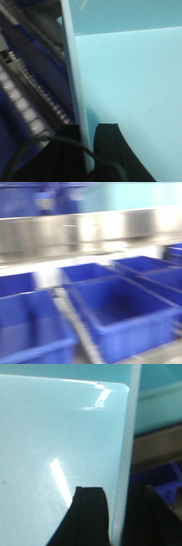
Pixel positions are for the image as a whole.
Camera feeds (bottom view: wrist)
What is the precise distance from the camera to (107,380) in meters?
0.23

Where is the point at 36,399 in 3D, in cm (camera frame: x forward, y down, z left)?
(22.4, -4.8, 4.7)

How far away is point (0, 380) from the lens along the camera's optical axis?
0.23 m

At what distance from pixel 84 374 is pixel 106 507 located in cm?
15.7

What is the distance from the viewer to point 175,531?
0.250ft

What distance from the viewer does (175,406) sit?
0.39 meters

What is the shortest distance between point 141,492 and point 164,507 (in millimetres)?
14

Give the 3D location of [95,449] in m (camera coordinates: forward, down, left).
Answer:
(0.212, -0.004, -0.004)

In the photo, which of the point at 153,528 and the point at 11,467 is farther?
the point at 11,467

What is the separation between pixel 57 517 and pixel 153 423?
10.76 inches

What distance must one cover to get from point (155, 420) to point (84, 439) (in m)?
0.23

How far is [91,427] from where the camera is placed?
21.9 centimetres

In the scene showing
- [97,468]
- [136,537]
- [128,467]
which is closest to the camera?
[136,537]

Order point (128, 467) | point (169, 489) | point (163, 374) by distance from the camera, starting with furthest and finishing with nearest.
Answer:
point (169, 489)
point (163, 374)
point (128, 467)

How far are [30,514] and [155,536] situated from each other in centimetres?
13.4

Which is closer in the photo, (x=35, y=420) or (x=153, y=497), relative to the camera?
(x=153, y=497)

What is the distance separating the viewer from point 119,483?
116mm

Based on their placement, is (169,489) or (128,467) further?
(169,489)

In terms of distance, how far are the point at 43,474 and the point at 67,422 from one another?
48 millimetres

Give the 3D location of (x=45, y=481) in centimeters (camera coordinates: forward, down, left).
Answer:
(20.4, 2.0, 3.5)

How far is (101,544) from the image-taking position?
78 mm

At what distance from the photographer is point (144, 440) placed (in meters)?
0.43

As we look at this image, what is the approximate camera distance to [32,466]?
0.21 metres
